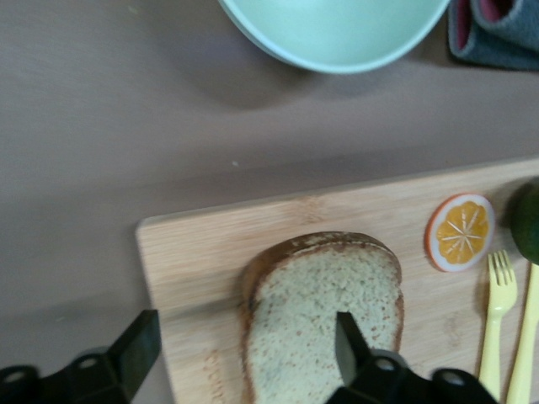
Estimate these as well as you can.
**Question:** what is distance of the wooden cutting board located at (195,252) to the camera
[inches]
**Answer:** Roughly 7.4 inches.

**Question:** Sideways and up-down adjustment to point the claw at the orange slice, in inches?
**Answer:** 5.6 inches to the right; 1.4 inches up.

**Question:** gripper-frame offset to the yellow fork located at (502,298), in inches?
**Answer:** 7.3 inches to the right; 0.8 inches down; 3.0 inches forward.

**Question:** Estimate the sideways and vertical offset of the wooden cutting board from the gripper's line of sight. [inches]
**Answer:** 1.3 inches to the left; 1.1 inches up.

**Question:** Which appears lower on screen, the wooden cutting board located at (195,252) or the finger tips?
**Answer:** The finger tips.

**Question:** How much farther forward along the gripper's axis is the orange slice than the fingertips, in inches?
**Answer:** Roughly 2.5 inches.

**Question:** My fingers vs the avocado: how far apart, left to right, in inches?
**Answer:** 7.0 inches to the right.

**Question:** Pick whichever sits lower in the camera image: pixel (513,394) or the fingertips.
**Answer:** Pixel (513,394).

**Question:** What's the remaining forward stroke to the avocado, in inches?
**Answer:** Roughly 2.0 inches.

